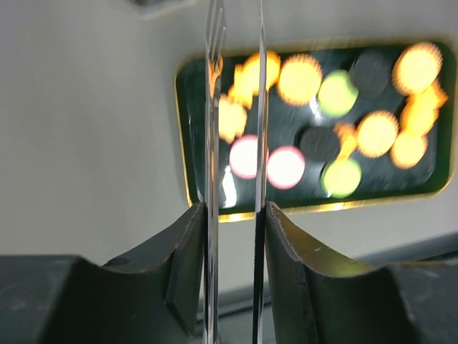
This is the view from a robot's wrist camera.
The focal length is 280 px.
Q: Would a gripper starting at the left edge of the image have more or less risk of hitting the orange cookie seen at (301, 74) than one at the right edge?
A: less
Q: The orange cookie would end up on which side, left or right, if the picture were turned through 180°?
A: left
